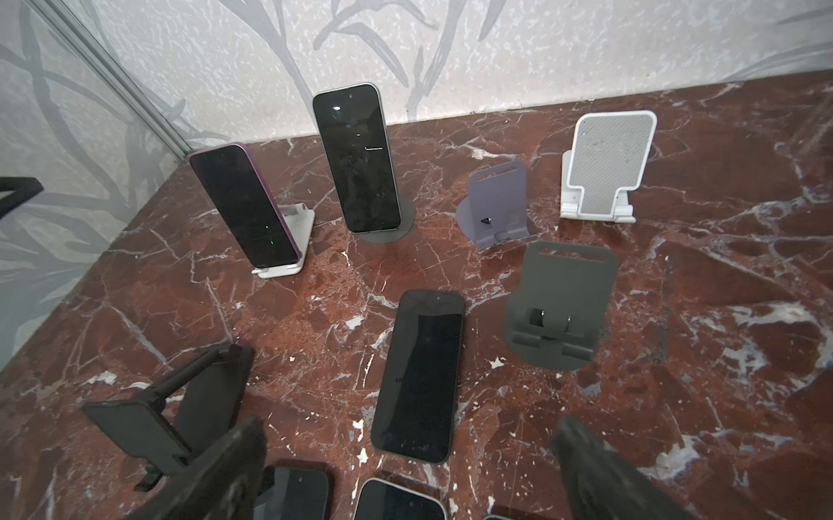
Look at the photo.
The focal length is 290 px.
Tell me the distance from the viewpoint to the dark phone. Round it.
32 cm.
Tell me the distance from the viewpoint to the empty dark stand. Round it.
22 cm.
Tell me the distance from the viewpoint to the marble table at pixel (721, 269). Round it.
27 cm.
